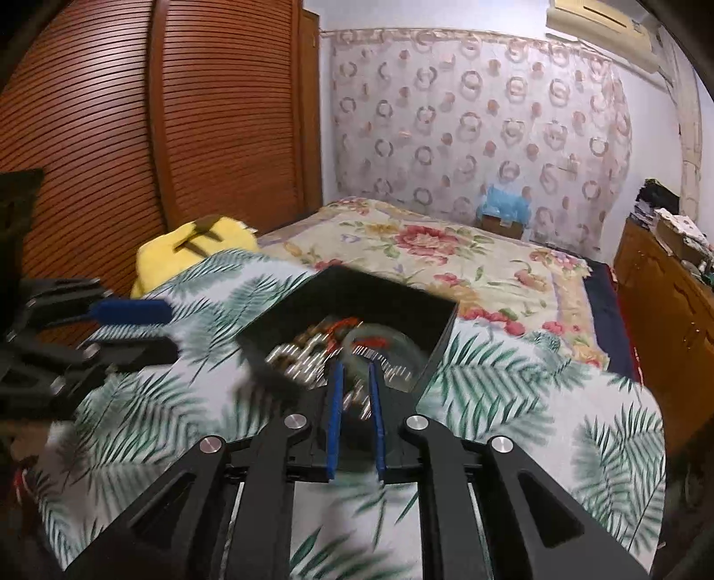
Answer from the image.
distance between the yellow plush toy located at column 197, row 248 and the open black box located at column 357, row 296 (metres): 0.564
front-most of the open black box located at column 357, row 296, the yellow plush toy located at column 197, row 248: open black box
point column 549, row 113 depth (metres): 1.140
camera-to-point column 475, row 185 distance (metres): 1.706
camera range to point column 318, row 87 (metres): 1.650
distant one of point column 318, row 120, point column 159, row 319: point column 318, row 120
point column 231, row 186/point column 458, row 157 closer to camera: point column 231, row 186
